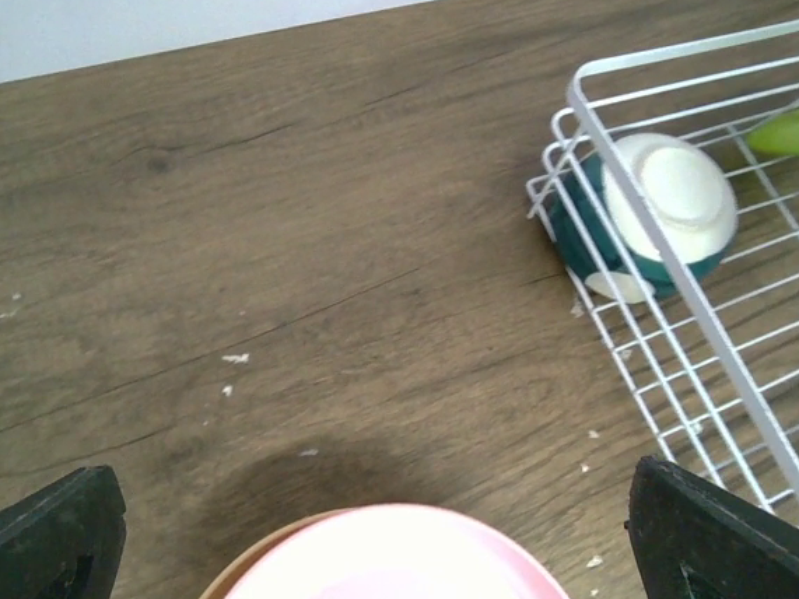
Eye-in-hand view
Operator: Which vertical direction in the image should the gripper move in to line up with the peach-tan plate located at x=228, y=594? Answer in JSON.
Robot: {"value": "down"}
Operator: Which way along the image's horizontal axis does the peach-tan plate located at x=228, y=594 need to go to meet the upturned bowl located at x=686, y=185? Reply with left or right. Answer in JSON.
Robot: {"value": "right"}
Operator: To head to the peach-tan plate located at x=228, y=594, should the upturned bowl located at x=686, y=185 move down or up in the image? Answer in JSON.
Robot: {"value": "down"}
